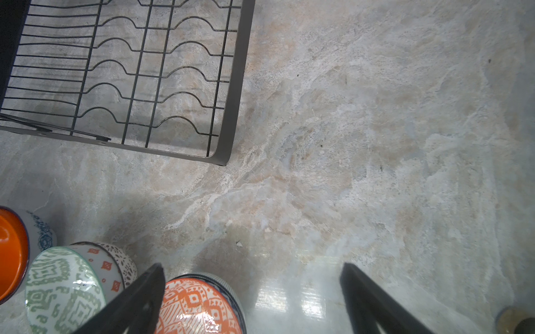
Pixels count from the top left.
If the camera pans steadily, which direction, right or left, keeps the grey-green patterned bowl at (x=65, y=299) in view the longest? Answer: left
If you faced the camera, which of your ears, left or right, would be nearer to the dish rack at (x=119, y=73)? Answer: right
